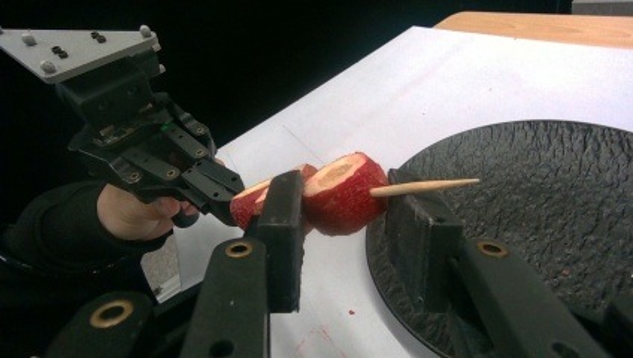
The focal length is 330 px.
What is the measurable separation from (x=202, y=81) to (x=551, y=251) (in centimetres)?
67.0

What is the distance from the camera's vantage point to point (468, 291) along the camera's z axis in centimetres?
6.4

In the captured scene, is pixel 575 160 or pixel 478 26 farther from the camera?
pixel 478 26

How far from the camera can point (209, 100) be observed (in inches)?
27.96

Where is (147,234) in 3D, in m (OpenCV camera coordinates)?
(-0.142, 0.048, 0.272)

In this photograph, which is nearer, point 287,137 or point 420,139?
point 420,139

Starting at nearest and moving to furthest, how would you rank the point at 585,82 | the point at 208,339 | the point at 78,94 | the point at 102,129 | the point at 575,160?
1. the point at 208,339
2. the point at 78,94
3. the point at 102,129
4. the point at 575,160
5. the point at 585,82

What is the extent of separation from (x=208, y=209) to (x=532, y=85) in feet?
1.136

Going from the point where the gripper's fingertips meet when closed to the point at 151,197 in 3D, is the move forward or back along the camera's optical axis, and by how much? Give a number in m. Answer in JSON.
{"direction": "forward", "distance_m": 0.083}

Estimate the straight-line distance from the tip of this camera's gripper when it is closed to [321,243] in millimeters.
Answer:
194

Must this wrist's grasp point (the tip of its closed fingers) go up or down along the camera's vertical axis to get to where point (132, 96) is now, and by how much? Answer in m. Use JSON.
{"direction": "up", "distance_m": 0.058}

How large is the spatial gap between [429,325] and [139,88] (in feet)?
0.744

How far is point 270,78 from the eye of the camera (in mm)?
745

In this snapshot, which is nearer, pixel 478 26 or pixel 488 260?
pixel 488 260

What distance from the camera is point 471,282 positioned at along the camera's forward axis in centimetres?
6.1

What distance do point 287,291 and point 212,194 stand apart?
115 millimetres

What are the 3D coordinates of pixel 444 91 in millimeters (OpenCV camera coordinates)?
(156, -105, 393)

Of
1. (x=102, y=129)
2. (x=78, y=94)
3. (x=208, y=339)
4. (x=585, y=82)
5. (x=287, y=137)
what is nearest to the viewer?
(x=208, y=339)

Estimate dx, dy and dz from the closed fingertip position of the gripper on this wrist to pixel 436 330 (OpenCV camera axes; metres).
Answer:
(0.061, 0.082, 0.075)

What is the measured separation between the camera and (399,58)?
503mm

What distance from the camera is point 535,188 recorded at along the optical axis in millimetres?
237

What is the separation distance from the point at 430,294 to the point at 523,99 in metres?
0.334

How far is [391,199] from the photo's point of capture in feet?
0.299

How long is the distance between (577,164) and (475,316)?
0.235 m

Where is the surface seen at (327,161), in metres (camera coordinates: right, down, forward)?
(0.014, -0.020, 0.386)

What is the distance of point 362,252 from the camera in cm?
27.4

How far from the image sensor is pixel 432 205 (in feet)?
0.253
